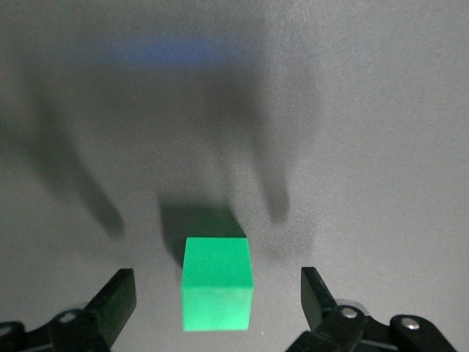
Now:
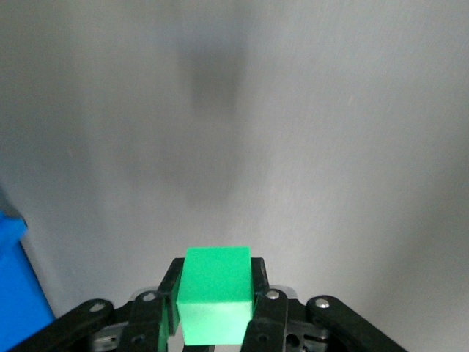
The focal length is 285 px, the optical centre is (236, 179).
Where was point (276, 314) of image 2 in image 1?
on the gripper
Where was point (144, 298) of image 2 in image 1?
on the gripper
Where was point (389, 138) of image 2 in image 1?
out of view
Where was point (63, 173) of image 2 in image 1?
out of view
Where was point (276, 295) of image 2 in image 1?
on the gripper
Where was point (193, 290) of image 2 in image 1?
moved
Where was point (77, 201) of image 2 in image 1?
out of view
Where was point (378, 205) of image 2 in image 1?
out of view
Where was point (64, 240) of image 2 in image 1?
out of view
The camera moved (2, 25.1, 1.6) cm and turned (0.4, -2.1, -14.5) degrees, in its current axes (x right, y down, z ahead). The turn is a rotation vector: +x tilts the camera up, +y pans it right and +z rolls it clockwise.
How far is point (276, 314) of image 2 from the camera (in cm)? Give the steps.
Match in image 1: it moves with the camera, so can't triangulate
Depth by eye ≈ 10.3 cm
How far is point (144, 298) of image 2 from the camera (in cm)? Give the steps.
Match in image 1: it moves with the camera, so can't triangulate
Depth by eye ≈ 11.6 cm
